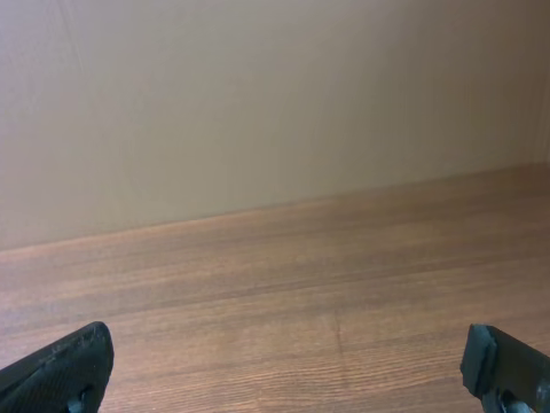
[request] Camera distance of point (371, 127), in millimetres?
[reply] 592 mm
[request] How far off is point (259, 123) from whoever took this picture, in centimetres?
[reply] 58.0 cm
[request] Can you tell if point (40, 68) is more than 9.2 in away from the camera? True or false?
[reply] true
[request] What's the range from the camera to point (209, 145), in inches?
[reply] 23.3 in
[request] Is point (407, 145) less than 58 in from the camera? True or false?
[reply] true
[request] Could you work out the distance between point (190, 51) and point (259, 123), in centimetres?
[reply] 14.1 cm
